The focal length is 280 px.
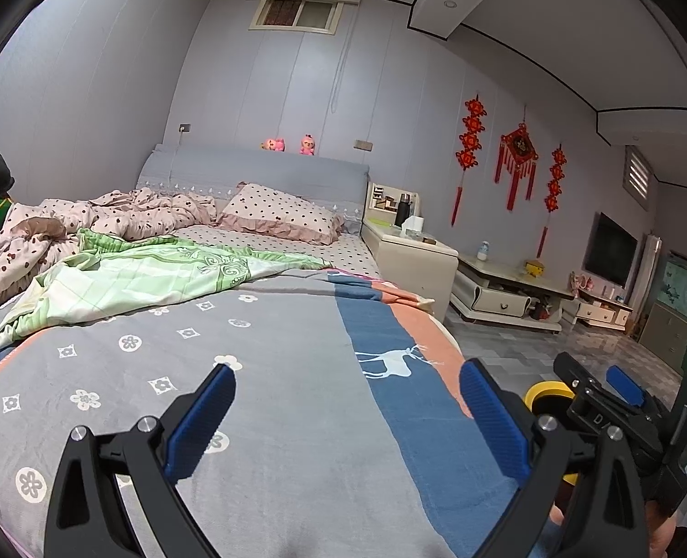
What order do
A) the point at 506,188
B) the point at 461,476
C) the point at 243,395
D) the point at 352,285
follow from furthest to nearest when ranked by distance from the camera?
the point at 506,188, the point at 352,285, the point at 243,395, the point at 461,476

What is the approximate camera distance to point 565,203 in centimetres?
249.3

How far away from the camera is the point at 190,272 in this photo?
2.280 feet

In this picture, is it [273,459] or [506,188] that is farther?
[506,188]

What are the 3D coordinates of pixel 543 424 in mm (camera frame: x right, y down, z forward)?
(61, 43, 60)

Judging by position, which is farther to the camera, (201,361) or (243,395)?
(201,361)

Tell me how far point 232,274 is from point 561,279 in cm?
372.5

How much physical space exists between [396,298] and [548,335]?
2.36 metres

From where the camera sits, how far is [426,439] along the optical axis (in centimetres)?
30.3

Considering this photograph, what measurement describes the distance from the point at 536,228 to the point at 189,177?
137.29 inches

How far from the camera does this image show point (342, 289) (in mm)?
782

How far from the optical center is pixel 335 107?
215.8cm

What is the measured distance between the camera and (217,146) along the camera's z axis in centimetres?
207.2

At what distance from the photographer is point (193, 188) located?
74.57 inches

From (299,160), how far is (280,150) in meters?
0.24

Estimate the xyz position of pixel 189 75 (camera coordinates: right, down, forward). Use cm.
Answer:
(-153.3, -203.4, 191.4)

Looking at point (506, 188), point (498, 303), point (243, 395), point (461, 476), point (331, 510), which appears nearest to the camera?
point (331, 510)

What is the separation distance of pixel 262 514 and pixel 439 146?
2.75 metres

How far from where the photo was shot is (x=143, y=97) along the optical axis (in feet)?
5.02

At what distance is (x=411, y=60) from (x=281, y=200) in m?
1.90

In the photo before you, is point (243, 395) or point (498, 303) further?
point (498, 303)

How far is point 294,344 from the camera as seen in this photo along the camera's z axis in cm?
50.2

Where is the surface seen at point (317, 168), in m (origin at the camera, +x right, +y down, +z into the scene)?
(-0.210, -0.885, 2.121)
